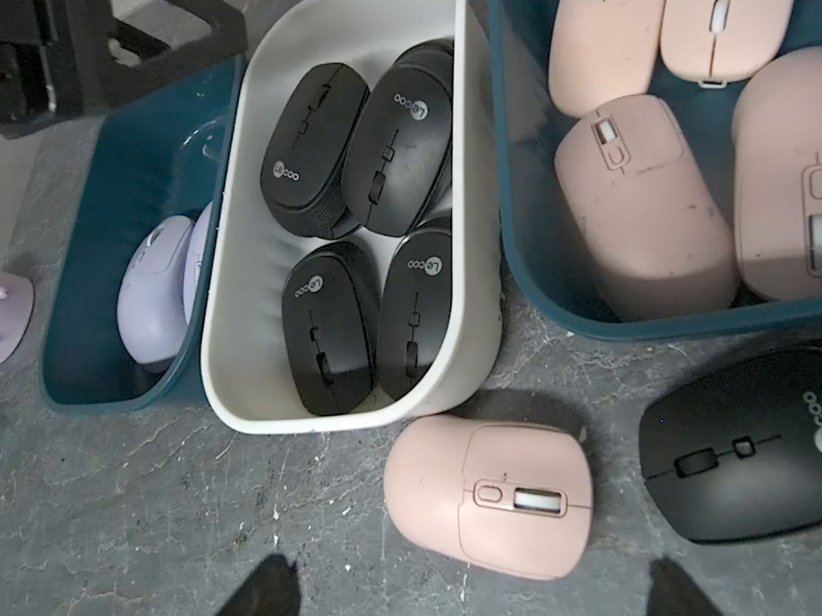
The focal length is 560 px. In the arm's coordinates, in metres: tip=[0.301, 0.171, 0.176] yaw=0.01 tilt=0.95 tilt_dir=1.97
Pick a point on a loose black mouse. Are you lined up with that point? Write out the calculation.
Loose black mouse: at (788, 443)
Spot straight below the gripper: (668, 542)
Offset right in the image ≈ 0.050 m
Offset up in the image ≈ 0.031 m
Image right, in the arm's axes = (cos(yaw), sin(yaw)) = (cos(0.01), sin(0.01)) = (1.000, 0.010)
Image up, in the arm's axes = (-sin(yaw), cos(yaw)) = (-0.010, 1.000)
Move = offset right × image right + offset up × image up = 0.050 × (1.000, 0.010) + 0.031 × (-0.010, 1.000) = (0.050, 0.032) m
Goal = tip + move = (0.301, 0.171) + (0.050, 0.032) = (0.351, 0.203) m
Length of the move = √(0.050² + 0.032²) = 0.059 m
Lined up (within 0.02 m)? 0.059 ≥ 0.02, so no
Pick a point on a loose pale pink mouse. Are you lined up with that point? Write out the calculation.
Loose pale pink mouse: at (491, 495)
Spot straight below the gripper: (668, 542)
Offset right in the image ≈ -0.064 m
Offset up in the image ≈ 0.017 m
Image right, in the arm's axes = (cos(yaw), sin(yaw)) = (cos(0.01), sin(0.01)) = (1.000, 0.010)
Image up, in the arm's axes = (-sin(yaw), cos(yaw)) = (-0.010, 1.000)
Move = offset right × image right + offset up × image up = -0.064 × (1.000, 0.010) + 0.017 × (-0.010, 1.000) = (-0.064, 0.016) m
Goal = tip + move = (0.301, 0.171) + (-0.064, 0.016) = (0.237, 0.187) m
Length of the move = √((-0.064)² + 0.016²) = 0.066 m
Lined up (within 0.02 m)? 0.066 ≥ 0.02, so no
